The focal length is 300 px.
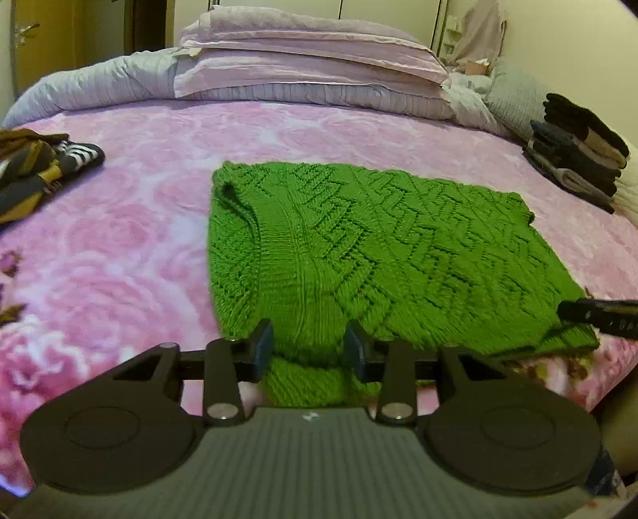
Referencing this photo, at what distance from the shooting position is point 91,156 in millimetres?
321

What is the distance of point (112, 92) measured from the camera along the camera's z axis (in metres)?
0.577

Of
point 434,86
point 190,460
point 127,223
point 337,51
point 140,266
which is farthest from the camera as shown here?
point 434,86

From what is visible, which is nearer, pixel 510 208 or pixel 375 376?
pixel 375 376

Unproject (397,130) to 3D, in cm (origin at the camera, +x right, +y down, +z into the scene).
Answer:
(20.6, -29.1, 64.0)

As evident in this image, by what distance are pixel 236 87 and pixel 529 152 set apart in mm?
909

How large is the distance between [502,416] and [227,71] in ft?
2.508

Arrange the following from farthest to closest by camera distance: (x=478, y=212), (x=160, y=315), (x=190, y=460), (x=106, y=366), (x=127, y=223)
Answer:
1. (x=478, y=212)
2. (x=127, y=223)
3. (x=160, y=315)
4. (x=106, y=366)
5. (x=190, y=460)

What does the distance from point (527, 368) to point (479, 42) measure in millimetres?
2107

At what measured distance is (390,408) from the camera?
6.1cm

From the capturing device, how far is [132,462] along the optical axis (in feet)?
0.127

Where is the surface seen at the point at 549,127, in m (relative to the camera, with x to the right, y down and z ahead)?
(0.737, -0.390, 0.630)

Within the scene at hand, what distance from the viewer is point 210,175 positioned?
1.186 feet

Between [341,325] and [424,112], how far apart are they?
0.807 metres

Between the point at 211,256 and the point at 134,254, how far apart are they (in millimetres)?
77

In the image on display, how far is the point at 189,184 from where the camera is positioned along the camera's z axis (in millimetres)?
337

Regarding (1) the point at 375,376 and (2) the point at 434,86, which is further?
(2) the point at 434,86

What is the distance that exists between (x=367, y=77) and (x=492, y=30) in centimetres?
149.8

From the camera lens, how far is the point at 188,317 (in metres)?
0.190

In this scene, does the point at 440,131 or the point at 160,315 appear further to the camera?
the point at 440,131

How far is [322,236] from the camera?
0.749 ft

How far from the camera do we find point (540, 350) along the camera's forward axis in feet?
0.595

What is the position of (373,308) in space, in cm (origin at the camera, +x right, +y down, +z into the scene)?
(4.0, 3.4, 18.2)
